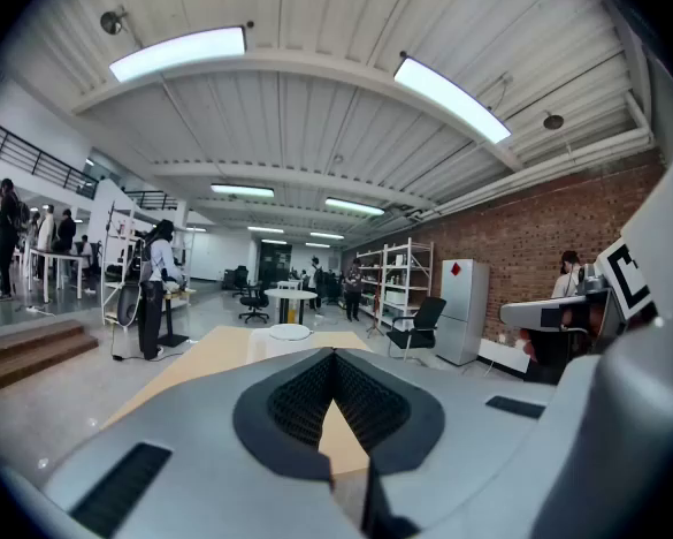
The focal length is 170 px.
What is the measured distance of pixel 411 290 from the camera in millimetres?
3933

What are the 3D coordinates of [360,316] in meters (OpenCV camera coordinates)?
(0.688, 1.327, 4.832)

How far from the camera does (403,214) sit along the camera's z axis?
3.69 m

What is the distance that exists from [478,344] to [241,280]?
6.08 m

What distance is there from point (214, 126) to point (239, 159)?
2.644 ft

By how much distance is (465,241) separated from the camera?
2.71 metres

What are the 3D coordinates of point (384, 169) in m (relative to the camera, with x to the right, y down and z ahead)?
(0.786, -1.601, 2.513)

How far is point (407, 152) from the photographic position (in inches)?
79.17

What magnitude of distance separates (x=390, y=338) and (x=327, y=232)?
416.3cm

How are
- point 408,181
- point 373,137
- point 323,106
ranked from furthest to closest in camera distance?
point 408,181 > point 373,137 > point 323,106

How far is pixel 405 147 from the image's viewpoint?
75.69 inches

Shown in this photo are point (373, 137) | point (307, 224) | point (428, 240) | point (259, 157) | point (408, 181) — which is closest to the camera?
point (373, 137)

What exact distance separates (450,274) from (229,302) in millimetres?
5277

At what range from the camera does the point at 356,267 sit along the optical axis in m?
4.39

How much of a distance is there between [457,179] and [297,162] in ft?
8.76

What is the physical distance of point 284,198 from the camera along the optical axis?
155.66 inches

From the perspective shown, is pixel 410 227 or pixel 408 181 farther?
pixel 410 227

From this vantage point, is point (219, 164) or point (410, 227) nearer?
point (219, 164)

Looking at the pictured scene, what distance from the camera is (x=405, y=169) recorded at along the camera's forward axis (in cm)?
241.8

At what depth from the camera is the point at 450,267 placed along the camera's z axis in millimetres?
2352

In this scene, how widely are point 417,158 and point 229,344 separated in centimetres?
294.4

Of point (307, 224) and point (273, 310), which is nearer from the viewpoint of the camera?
point (273, 310)

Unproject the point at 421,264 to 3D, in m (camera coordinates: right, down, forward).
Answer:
(1.921, -0.110, 3.705)
